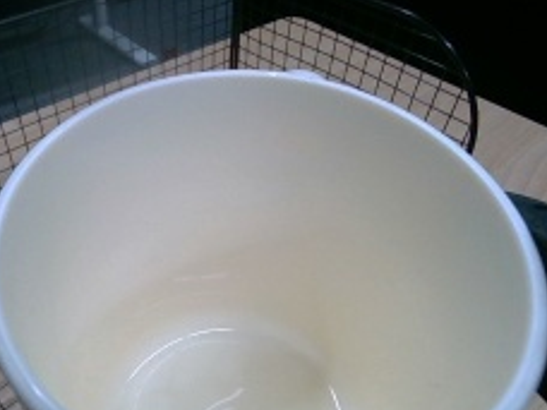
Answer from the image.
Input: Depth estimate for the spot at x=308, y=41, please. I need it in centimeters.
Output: 64.9
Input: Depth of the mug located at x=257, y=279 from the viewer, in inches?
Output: 5.0
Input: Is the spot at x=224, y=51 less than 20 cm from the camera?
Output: no
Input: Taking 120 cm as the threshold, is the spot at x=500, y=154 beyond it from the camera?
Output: no
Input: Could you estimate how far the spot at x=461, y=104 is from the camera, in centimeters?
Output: 57.1
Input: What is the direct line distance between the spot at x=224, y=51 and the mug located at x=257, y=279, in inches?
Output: 20.3
